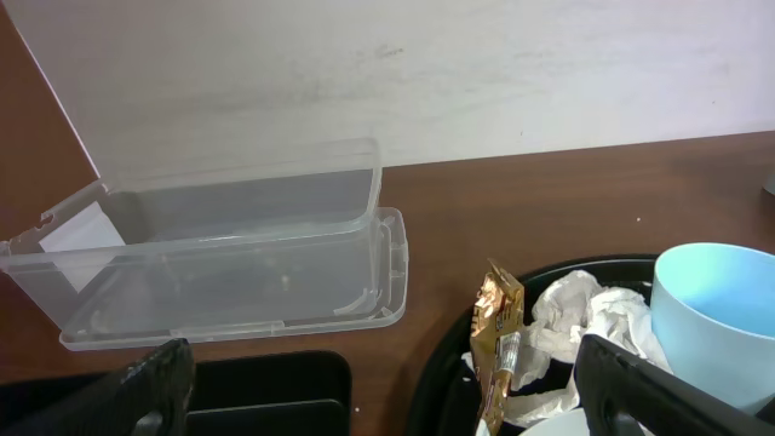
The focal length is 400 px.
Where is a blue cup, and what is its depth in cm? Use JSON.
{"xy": [715, 277], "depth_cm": 24.2}
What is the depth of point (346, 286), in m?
0.331
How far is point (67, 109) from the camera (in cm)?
61.2
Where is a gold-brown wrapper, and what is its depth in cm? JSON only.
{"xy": [499, 308], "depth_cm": 27.8}
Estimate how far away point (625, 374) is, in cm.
7.6
